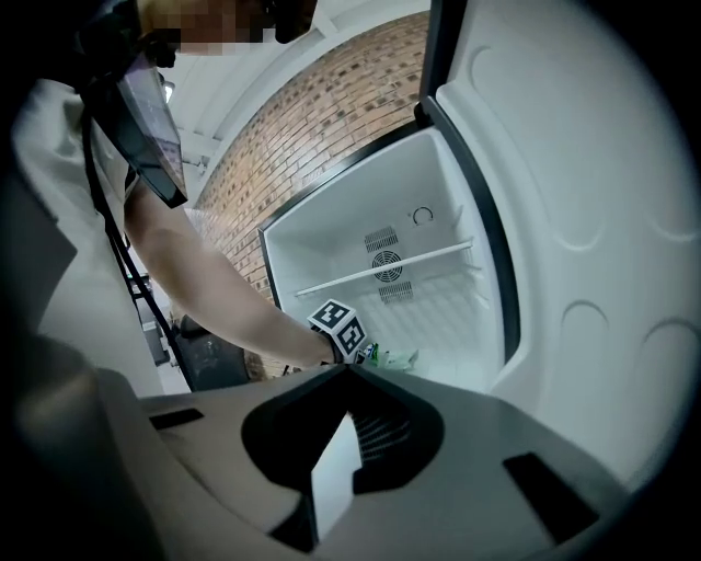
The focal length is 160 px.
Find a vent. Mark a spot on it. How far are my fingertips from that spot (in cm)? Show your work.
Where the fingertips would meet: pixel (336, 354), depth ≈ 10.7 cm
Vent: pixel (383, 238), depth ≈ 41.1 cm
Ahead = object depth − fingertip depth = 41.1 − 10.7 = 30.4 cm
Right of the fingertips ≈ 10.3 cm
Down from the fingertips ≈ -15.2 cm
Total distance = √(ahead² + right² + down²) = √(30.4² + 10.3² + (-15.2)²) = 35.5 cm
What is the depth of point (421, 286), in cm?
37.6
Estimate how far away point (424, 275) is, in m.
0.368
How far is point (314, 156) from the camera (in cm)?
64.0
